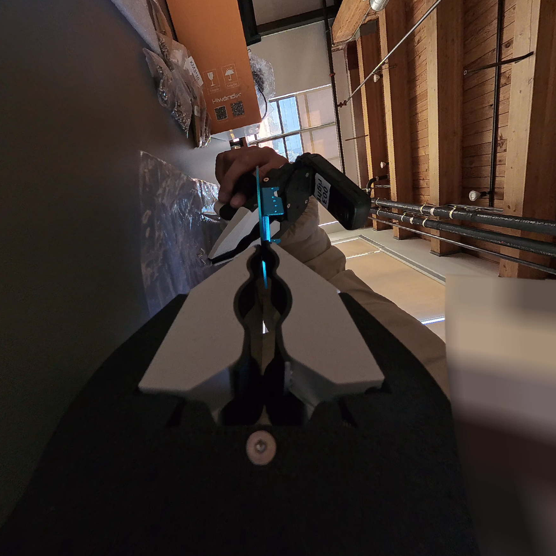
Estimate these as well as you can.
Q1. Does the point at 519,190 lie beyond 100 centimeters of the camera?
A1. yes

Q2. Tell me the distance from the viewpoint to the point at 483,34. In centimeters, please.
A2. It's 278.4 centimeters away.

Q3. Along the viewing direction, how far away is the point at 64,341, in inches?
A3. Close to 3.1 inches.

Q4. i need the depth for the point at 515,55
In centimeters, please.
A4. I'd estimate 226.7 centimeters.

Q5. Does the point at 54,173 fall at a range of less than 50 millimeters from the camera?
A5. no

